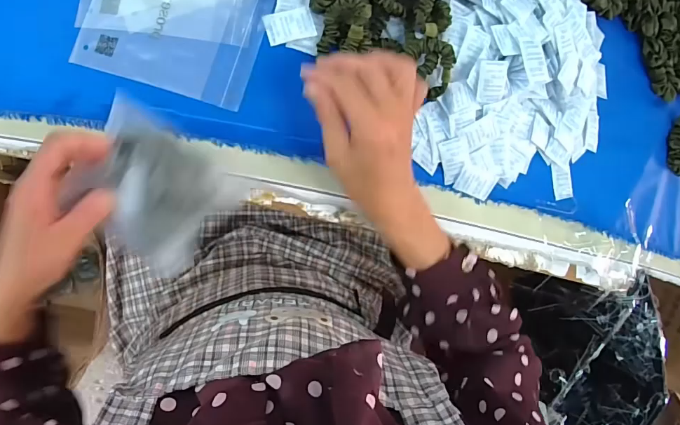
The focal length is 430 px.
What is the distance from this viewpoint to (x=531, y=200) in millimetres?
487

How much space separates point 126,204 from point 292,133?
175 millimetres

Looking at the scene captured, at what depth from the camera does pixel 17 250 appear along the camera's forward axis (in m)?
0.24

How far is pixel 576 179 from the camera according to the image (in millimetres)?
500

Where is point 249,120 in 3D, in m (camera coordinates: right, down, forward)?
(-0.084, -0.088, 0.398)

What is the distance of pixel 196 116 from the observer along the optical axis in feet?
1.26

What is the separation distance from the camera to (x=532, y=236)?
1.618ft

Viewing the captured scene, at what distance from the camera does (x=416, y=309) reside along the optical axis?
403mm

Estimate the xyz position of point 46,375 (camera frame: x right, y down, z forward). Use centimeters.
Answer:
(-24.7, 14.8, 29.2)

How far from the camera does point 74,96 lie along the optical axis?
1.150 feet

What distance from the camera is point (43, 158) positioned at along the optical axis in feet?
0.81

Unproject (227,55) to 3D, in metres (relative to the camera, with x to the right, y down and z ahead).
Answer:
(-0.103, -0.153, 0.389)

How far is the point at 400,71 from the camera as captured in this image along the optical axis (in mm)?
324
